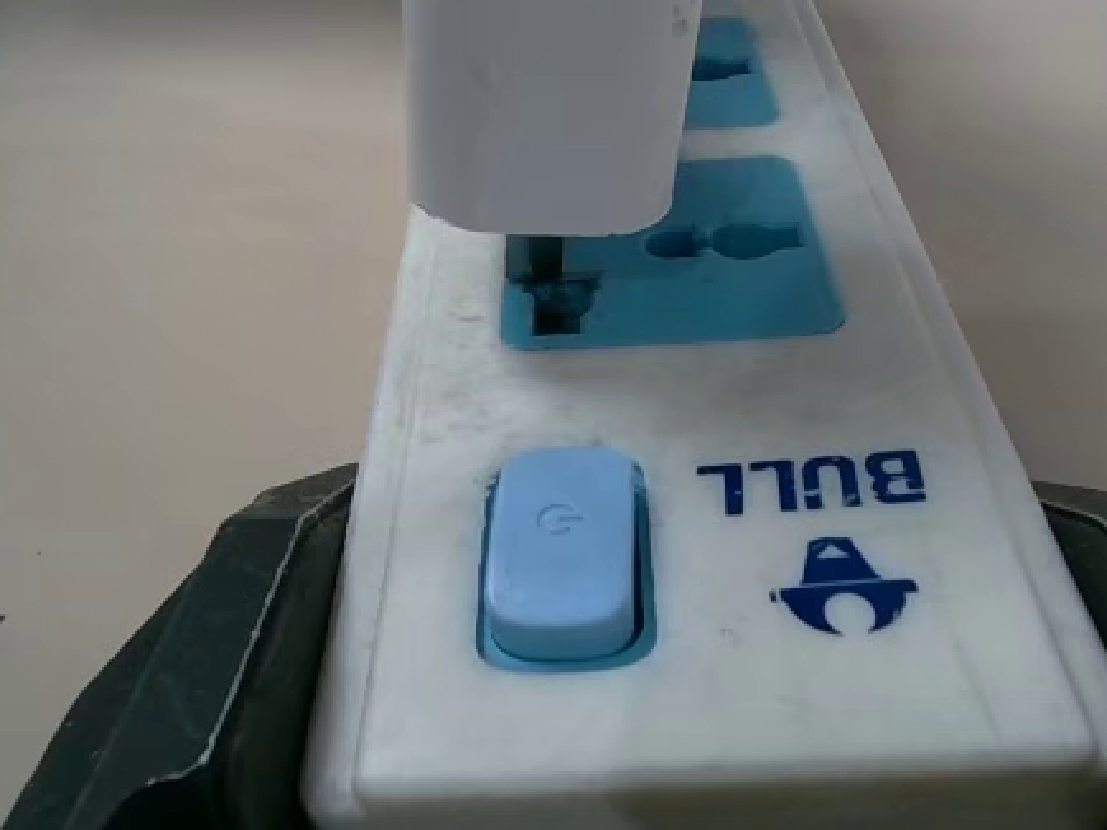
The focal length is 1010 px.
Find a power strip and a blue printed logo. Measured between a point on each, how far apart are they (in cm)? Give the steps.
Power strip: at (805, 742), depth ~ 6.2 cm
Blue printed logo: at (833, 569), depth ~ 7.0 cm
Gap in the image plane ~ 1.0 cm
Depth gap = 7.0 - 6.2 = 0.8 cm
Distance = sqrt(gap in the image plane**2 + depth gap**2) = sqrt(1.0**2 + 0.8**2) = 1.3 cm
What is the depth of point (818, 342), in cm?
8.7
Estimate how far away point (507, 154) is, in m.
0.07
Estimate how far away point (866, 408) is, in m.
0.08
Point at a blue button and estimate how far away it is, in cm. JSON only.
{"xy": [563, 563], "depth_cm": 6.7}
